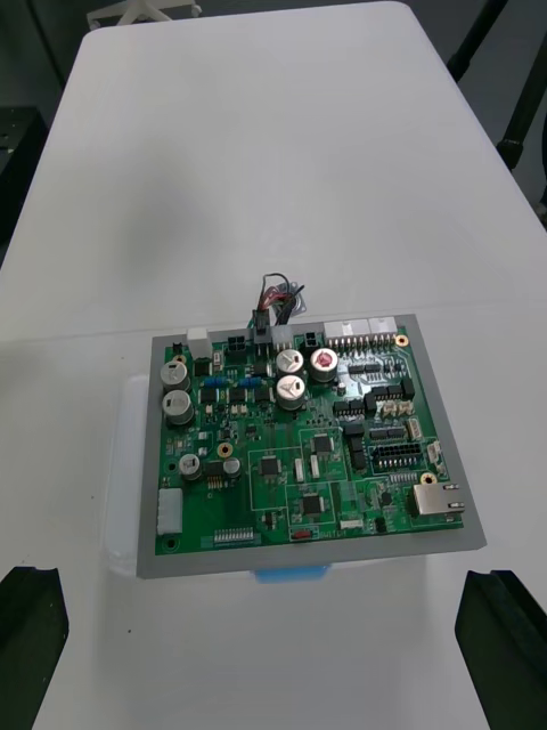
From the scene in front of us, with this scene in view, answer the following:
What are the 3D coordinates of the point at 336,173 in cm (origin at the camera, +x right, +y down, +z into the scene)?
(10.2, -28.2, 65.3)

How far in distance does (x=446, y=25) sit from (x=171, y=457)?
10.363ft

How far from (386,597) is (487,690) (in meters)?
0.300

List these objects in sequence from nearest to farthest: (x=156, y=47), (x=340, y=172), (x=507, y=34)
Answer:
(x=340, y=172) → (x=156, y=47) → (x=507, y=34)

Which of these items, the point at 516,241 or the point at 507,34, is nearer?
the point at 516,241

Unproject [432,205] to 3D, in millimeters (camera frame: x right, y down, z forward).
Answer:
(224, -217, 603)

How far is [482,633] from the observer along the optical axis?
8.9cm

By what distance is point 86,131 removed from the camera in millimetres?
761

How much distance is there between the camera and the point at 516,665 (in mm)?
77

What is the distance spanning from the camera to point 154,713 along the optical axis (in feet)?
1.062

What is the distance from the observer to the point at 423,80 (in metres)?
0.793

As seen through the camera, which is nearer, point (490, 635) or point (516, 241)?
point (490, 635)

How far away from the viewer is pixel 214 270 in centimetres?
55.8

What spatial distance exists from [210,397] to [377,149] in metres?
0.562

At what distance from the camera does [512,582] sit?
8.9 centimetres

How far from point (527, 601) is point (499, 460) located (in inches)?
14.14

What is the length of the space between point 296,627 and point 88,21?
351.7 cm

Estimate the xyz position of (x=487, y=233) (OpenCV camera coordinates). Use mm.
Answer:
(281, -170, 569)

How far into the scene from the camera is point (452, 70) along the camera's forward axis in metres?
1.084

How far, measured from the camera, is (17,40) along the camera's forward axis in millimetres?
2704

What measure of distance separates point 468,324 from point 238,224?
31.9 cm

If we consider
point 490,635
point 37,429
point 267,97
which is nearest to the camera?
point 490,635

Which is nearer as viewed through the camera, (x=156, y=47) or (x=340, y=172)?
(x=340, y=172)
